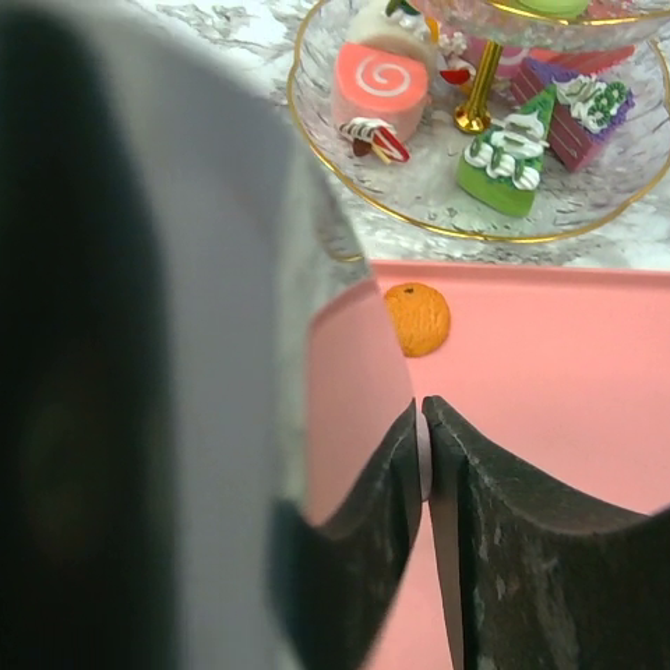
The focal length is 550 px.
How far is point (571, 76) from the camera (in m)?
0.328
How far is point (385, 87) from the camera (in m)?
0.324
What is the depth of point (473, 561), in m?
0.082
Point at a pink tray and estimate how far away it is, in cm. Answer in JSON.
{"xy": [646, 387], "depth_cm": 29.3}
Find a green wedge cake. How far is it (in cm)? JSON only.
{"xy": [500, 166], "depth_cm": 30.1}
